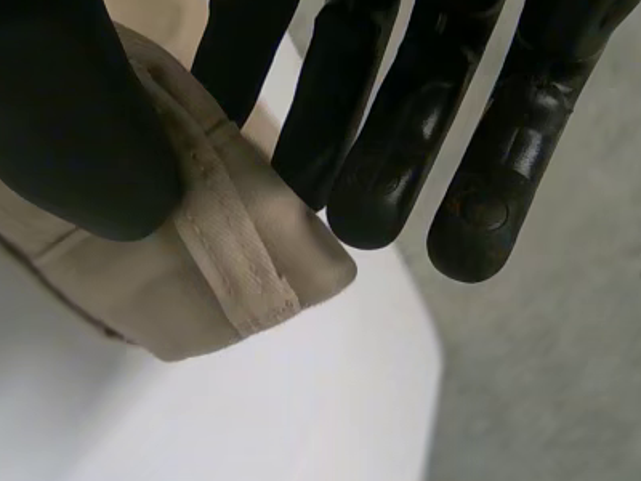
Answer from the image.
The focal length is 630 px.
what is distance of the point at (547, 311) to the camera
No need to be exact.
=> 65 centimeters or so.
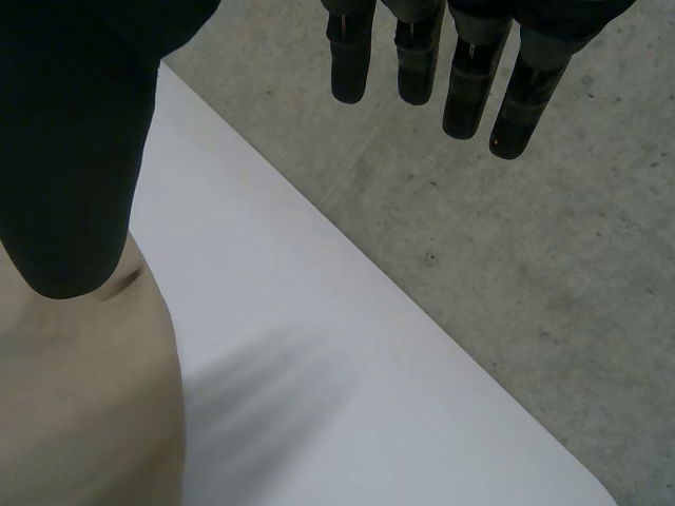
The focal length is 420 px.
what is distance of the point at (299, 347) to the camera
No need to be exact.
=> 42 centimeters or so.
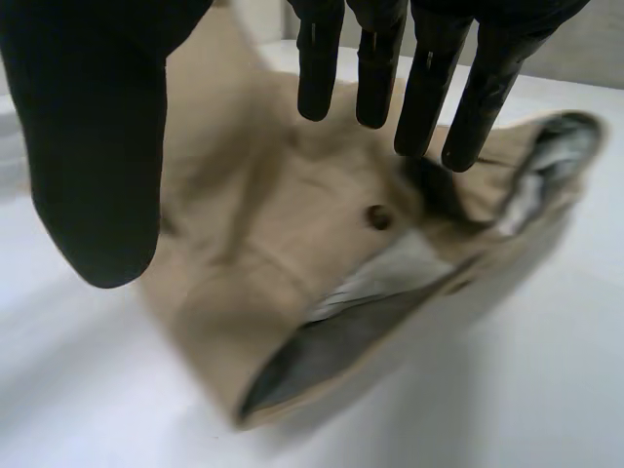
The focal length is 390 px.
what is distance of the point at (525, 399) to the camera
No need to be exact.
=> 17 centimeters or so.
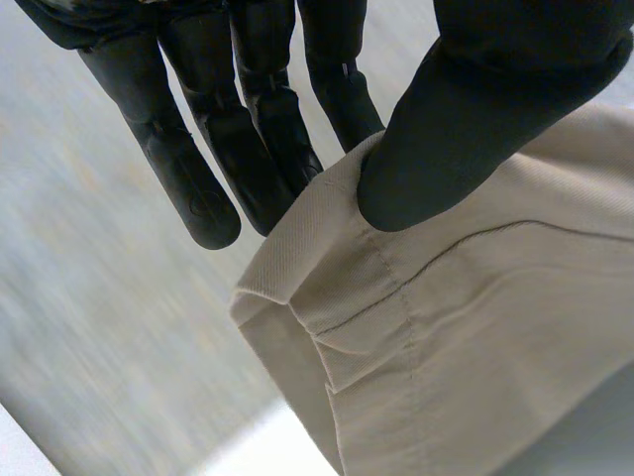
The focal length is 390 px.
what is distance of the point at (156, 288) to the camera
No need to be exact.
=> 57 centimeters or so.
